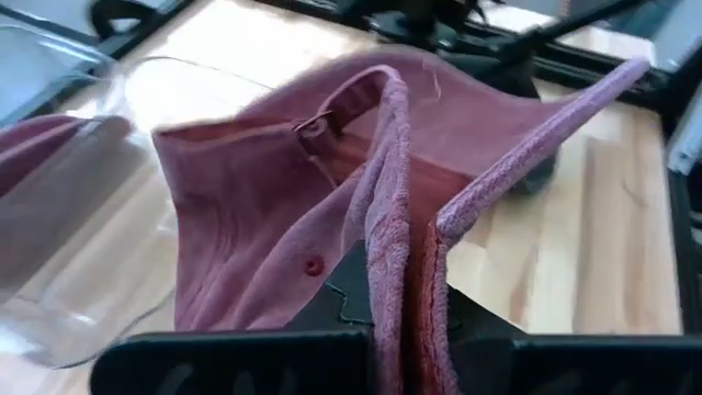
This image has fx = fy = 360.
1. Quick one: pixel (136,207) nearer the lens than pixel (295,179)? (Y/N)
N
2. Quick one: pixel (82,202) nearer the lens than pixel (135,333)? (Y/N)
N
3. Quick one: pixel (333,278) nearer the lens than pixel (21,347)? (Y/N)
Y
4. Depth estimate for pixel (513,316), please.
approx. 0.345 m
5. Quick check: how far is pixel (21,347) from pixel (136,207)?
approx. 0.152 m
